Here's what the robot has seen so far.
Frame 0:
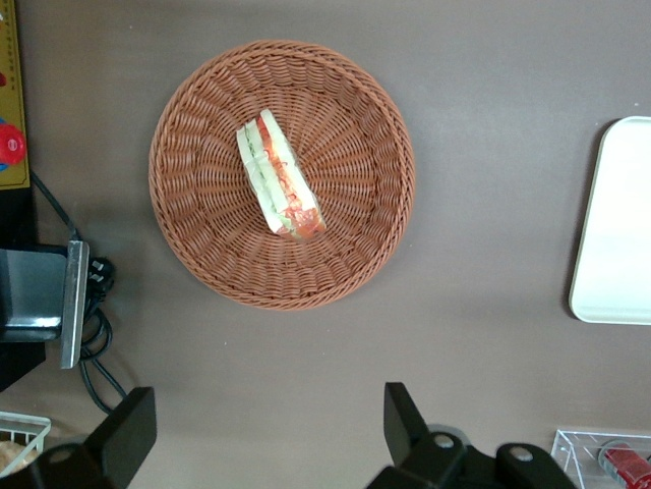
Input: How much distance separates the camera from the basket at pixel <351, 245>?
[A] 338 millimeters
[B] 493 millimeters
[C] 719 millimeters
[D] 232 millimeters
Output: B
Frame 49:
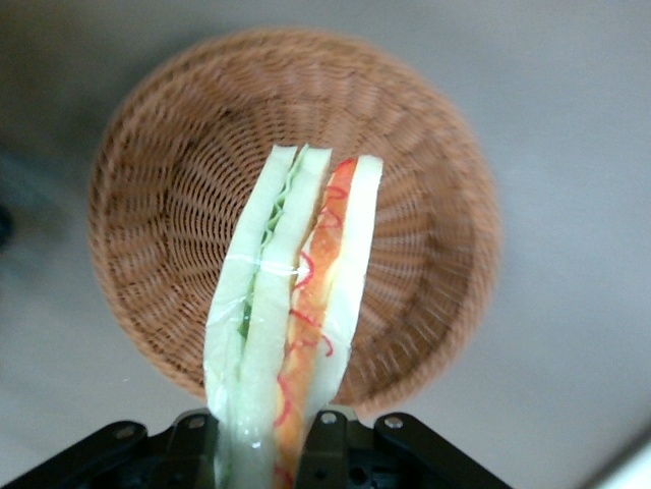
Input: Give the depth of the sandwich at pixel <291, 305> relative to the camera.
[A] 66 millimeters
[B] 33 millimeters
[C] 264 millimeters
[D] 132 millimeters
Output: D
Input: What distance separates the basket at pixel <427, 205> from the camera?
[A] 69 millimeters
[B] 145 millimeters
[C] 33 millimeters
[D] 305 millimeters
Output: D
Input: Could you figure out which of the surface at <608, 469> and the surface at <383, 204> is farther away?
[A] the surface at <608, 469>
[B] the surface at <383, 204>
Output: A
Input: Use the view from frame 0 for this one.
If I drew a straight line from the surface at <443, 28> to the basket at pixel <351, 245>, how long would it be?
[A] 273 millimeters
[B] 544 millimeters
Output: A
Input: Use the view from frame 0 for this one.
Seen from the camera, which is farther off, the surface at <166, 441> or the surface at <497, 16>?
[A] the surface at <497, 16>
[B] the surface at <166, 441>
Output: B
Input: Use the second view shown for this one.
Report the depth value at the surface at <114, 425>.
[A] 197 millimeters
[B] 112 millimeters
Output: B
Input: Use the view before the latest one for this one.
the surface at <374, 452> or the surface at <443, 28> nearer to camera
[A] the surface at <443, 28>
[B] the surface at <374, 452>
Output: A
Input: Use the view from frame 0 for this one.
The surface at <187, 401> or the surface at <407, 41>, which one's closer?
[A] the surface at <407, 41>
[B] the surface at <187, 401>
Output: A
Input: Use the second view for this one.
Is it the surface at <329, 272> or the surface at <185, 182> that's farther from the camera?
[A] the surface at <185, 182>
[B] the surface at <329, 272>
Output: A
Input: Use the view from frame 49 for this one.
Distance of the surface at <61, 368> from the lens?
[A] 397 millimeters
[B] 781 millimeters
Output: A
